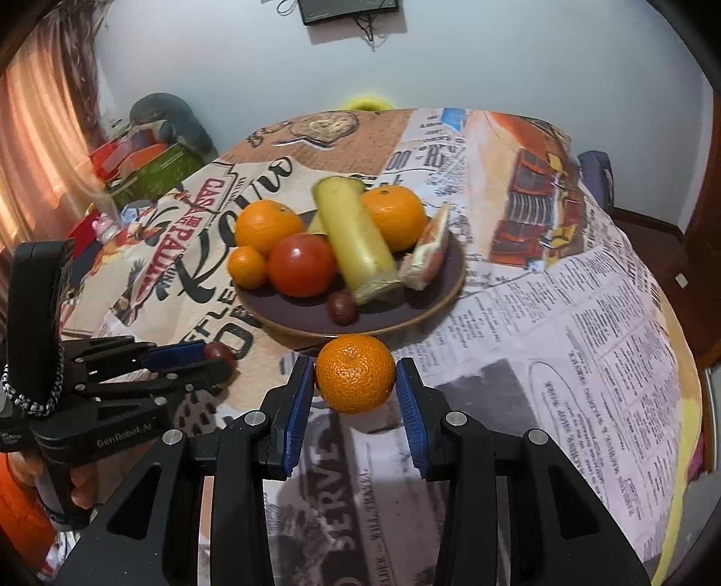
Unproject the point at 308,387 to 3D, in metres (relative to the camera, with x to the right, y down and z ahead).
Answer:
(-0.017, 0.034, 0.103)

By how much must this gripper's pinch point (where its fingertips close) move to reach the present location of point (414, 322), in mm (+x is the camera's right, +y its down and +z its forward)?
(36, -23, 34)

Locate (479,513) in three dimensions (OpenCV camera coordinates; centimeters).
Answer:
(2.7, 4.6, 4.2)

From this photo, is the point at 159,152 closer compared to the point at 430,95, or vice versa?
the point at 430,95

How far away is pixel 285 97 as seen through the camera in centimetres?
103.2

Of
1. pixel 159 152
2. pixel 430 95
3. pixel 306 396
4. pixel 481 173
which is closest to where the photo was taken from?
pixel 306 396

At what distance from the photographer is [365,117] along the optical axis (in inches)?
18.19

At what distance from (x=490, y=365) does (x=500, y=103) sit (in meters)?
1.239

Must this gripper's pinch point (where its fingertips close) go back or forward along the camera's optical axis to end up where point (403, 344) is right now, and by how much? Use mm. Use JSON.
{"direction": "forward", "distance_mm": 49}

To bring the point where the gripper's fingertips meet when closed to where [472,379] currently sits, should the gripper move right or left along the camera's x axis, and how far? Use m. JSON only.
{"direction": "right", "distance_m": 0.072}

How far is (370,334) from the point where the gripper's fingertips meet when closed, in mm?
36

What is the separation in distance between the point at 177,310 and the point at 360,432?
0.209 meters

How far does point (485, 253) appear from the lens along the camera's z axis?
0.740 ft

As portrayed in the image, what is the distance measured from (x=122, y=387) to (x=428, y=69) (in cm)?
129.8

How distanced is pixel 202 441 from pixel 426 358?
13.8cm

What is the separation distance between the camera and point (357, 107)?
1.006m

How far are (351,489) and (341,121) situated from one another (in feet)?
1.805

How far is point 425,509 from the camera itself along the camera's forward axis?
0.110 metres

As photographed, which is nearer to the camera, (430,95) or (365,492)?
(365,492)

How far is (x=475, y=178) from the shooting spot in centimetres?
28.9

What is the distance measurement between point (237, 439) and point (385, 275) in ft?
0.429

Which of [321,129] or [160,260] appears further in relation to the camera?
[321,129]

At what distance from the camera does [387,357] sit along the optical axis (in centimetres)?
11.8

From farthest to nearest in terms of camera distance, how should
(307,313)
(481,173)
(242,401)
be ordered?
(481,173)
(307,313)
(242,401)

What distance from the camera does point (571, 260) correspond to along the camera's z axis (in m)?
0.193

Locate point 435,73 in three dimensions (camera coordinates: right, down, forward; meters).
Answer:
(0.344, -0.930, 0.831)

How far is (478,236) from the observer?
0.240 m
